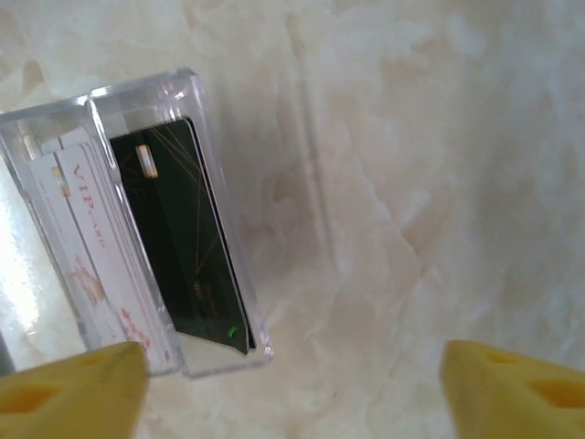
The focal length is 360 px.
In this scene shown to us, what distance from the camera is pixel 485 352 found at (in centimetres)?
8.1

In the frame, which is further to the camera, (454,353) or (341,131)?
(341,131)

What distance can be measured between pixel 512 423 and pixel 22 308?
19.7 cm

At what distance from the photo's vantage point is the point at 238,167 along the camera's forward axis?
6.85 inches

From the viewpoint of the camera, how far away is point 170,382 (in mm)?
192

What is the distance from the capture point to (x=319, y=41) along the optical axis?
0.169 meters

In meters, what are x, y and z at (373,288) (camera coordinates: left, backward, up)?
(-0.046, -0.205, -0.037)

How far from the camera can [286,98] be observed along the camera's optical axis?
171 millimetres

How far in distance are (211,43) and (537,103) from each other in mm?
179

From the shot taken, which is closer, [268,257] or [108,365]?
[108,365]

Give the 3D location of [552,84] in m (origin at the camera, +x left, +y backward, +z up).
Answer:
(-0.145, -0.199, 0.078)

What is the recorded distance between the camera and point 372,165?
188 millimetres

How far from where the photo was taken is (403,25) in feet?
0.574

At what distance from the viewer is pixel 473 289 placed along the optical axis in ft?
0.722

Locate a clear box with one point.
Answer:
[138,101]

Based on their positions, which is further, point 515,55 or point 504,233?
point 504,233

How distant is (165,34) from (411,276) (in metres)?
0.177

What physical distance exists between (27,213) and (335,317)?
6.35 inches
